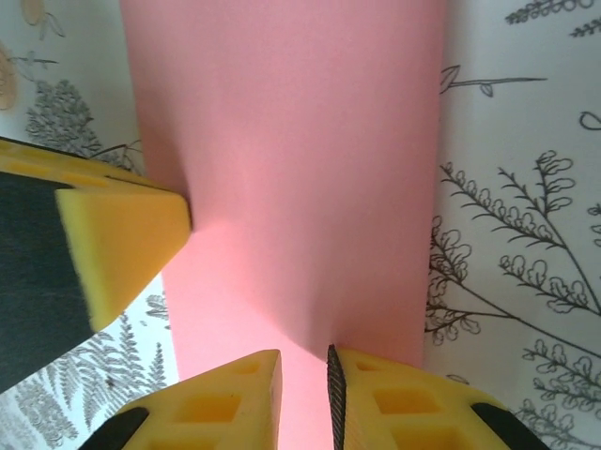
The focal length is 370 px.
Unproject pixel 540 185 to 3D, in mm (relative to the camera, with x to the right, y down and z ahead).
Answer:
(44, -7, 67)

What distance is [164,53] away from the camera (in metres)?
0.10

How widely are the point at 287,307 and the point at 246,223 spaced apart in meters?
0.03

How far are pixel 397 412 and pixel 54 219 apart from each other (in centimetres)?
7.9

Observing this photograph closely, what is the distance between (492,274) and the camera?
0.08 metres

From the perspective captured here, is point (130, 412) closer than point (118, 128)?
Yes

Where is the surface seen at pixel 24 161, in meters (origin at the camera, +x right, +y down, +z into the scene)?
(-0.067, -0.015, 0.087)

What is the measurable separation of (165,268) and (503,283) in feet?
0.34

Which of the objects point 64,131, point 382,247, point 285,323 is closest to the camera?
point 382,247

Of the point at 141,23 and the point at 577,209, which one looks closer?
the point at 577,209

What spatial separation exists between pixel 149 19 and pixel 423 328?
4.31 inches

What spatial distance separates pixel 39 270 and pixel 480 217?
3.62 inches

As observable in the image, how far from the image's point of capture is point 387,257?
0.09 metres

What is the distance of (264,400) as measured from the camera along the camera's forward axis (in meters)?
0.06

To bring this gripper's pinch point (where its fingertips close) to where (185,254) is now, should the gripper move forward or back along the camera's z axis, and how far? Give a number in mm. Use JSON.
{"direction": "forward", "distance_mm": 28}

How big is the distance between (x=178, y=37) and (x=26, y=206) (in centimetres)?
5.8

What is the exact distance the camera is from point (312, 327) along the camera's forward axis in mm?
103

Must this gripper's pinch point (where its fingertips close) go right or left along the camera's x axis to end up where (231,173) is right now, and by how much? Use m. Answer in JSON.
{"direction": "left", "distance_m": 0.021}

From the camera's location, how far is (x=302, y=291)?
10.1cm

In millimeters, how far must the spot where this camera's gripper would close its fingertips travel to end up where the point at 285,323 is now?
17

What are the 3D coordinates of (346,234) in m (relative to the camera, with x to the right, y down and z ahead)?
(0.011, 0.002, 0.090)

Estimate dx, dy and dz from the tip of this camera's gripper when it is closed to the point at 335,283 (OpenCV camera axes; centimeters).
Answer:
(0.7, -2.0, 0.2)

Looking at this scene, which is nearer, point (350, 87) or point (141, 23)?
point (350, 87)

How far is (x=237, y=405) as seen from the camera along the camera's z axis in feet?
0.22

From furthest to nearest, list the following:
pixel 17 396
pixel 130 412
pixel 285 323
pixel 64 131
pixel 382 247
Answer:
1. pixel 17 396
2. pixel 64 131
3. pixel 285 323
4. pixel 382 247
5. pixel 130 412

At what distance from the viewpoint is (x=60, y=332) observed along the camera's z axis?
0.269ft

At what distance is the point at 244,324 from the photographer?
0.12 metres
